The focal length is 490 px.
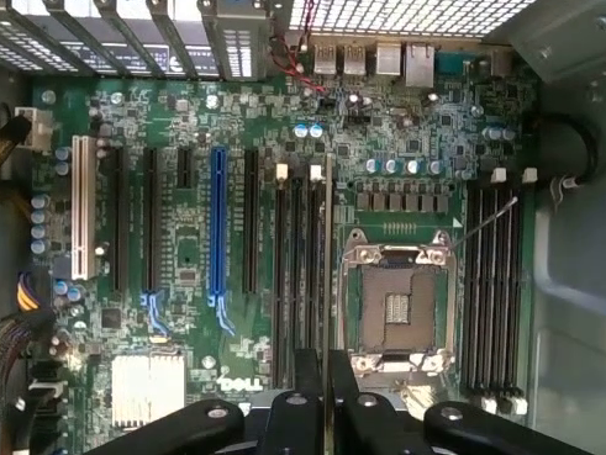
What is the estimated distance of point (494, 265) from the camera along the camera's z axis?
12.71 inches

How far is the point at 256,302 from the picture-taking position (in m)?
0.311

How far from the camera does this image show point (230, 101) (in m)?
0.302

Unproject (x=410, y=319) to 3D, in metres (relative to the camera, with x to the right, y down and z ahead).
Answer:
(0.069, 0.060, 0.319)

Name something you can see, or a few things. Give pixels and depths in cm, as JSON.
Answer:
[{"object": "motherboard", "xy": [185, 259], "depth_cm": 30.4}, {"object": "bare socket", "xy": [396, 310], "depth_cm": 31.8}]

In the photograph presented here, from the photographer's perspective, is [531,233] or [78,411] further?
[531,233]

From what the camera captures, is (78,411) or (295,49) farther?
(78,411)

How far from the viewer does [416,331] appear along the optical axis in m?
0.320

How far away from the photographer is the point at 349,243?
1.027 ft

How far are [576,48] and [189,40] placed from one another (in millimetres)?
181

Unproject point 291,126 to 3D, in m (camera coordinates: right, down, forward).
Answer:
(-0.007, -0.064, 0.306)

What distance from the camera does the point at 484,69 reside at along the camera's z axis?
0.307m

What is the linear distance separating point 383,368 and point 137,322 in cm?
15.9

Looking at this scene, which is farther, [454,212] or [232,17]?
[454,212]

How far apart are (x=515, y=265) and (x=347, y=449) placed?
25.3 centimetres

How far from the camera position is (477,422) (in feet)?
0.326

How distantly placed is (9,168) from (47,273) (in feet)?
0.220

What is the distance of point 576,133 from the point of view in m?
0.284
